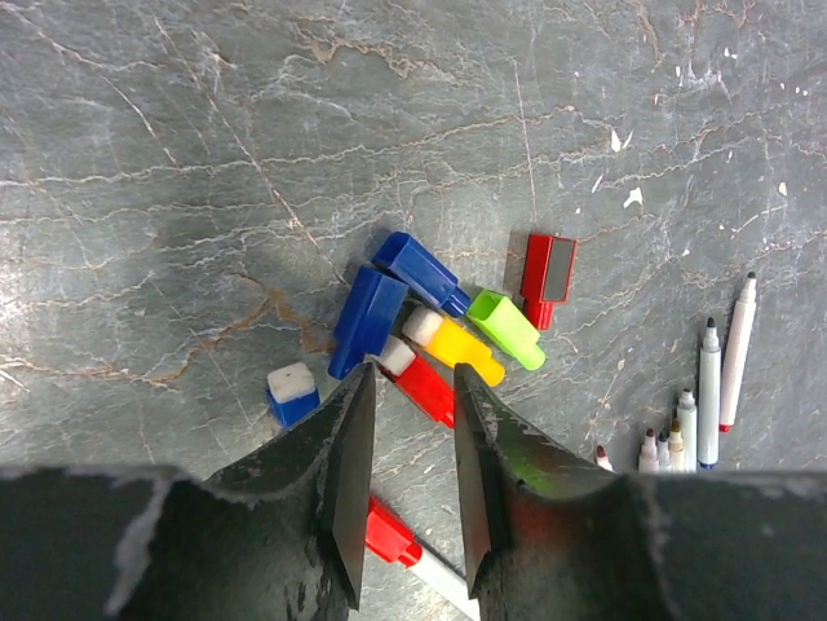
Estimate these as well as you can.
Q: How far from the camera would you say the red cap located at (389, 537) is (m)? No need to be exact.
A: about 0.17 meters
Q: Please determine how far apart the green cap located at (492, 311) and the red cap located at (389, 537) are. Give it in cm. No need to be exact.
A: about 8 centimeters
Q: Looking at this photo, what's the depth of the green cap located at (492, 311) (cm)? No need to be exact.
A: about 17 centimeters
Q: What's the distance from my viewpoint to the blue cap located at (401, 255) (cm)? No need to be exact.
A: about 14 centimeters
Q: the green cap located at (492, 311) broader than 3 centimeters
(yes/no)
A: no
